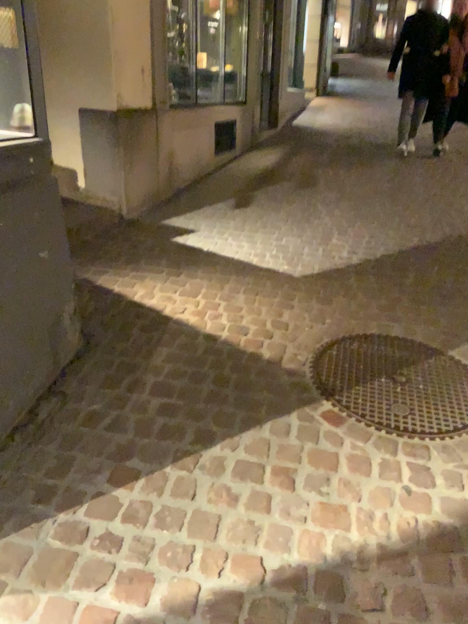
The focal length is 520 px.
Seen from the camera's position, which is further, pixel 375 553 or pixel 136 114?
pixel 136 114

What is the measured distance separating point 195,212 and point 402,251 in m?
1.56

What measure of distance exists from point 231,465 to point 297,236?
7.38 feet

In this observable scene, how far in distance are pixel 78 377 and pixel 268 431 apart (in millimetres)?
797

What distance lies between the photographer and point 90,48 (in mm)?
3668

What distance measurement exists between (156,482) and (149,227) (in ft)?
7.95

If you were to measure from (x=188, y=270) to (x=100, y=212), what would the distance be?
126cm

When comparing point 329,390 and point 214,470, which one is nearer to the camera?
point 214,470

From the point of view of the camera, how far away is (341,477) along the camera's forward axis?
1.67 m

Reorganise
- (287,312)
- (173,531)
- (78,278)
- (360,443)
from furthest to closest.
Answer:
(78,278) → (287,312) → (360,443) → (173,531)

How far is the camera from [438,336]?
240cm

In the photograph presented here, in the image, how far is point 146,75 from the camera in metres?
3.61

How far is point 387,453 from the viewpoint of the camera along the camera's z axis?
5.83 ft

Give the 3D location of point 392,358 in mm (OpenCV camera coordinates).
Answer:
(703, 234, 2289)

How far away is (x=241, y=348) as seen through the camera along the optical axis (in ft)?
7.60

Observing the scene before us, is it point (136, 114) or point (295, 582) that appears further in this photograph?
point (136, 114)

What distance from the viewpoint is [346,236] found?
366cm

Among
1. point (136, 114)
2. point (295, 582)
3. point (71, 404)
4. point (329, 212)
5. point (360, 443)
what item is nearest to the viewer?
point (295, 582)

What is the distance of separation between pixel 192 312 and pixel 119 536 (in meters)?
1.30

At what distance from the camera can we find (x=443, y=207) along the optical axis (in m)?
4.09

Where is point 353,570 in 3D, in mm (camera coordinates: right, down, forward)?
(325, 715, 1398)

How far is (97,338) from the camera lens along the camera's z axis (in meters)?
2.33

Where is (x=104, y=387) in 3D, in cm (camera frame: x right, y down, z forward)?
(-50, 32, 203)
